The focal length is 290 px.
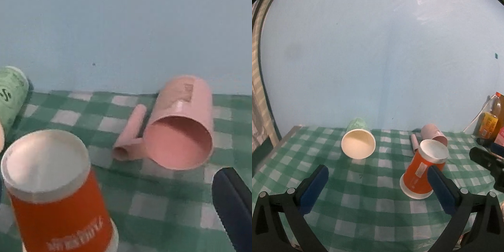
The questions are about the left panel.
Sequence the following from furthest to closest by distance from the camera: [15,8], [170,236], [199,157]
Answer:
[15,8] > [199,157] > [170,236]

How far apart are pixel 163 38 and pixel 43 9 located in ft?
0.565

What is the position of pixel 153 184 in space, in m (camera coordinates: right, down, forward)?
(0.029, 0.062, 0.306)

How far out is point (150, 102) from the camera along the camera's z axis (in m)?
0.425

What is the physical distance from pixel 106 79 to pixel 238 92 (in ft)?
0.662

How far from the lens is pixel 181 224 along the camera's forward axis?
0.265 metres

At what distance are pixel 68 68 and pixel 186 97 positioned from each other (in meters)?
0.206

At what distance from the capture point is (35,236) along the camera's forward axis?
192 mm

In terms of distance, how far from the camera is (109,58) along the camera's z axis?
415 mm

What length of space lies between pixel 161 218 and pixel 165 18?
24.8 cm

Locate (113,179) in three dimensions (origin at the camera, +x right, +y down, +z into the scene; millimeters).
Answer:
(-13, 58, 313)

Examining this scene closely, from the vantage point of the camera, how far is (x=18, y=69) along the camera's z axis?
0.406 meters

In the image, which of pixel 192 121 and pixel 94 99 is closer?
pixel 192 121

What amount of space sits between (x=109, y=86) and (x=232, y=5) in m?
0.215

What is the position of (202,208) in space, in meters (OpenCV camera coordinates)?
(0.075, 0.083, 0.278)

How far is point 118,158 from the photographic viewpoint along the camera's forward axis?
334 millimetres

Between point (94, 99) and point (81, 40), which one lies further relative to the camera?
point (94, 99)

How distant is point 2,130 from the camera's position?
31.1 centimetres

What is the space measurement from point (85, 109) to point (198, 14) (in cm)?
20.4

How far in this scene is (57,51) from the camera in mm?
417

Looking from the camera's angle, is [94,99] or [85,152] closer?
[85,152]

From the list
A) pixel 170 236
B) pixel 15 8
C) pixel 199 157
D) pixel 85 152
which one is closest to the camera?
pixel 85 152

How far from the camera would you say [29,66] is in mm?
439
